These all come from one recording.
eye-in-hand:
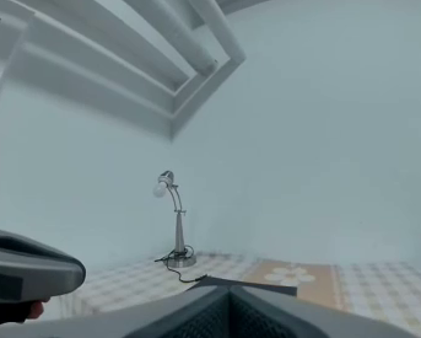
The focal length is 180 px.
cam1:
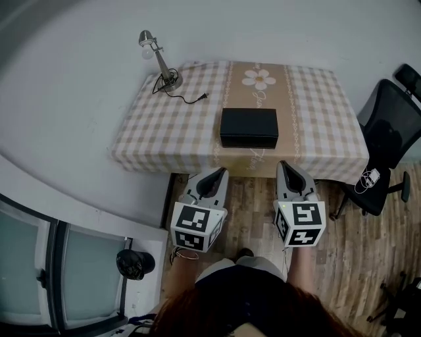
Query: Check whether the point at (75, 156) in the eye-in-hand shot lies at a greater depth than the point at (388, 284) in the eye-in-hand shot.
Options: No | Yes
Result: Yes
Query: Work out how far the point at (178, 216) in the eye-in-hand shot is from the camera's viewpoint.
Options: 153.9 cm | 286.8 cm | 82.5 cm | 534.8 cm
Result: 82.5 cm
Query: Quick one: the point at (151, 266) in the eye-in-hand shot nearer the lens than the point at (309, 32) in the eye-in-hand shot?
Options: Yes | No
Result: Yes
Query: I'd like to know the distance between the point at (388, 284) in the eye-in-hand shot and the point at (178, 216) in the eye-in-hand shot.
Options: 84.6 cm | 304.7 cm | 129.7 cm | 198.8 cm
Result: 84.6 cm
